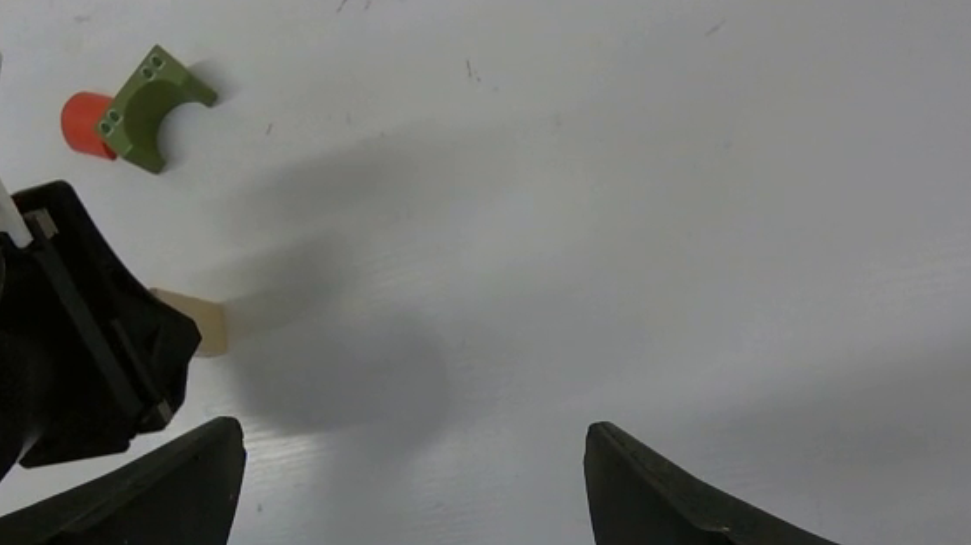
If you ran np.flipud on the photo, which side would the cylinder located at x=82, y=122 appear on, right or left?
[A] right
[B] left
B

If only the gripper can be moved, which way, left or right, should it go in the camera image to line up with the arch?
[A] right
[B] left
B

